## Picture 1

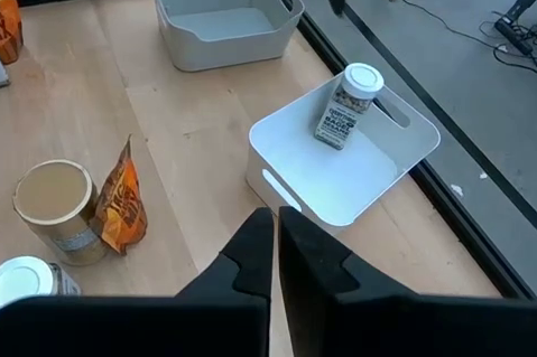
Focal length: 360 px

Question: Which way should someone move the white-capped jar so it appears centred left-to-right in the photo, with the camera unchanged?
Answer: left

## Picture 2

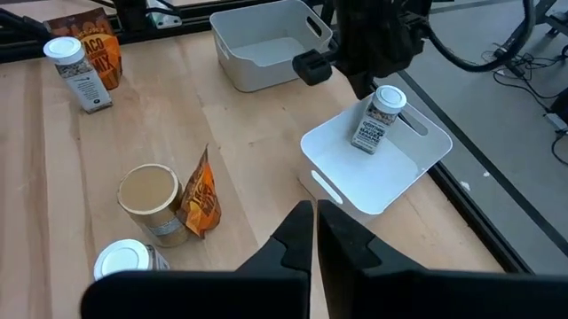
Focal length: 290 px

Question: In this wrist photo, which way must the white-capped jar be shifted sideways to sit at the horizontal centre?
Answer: left

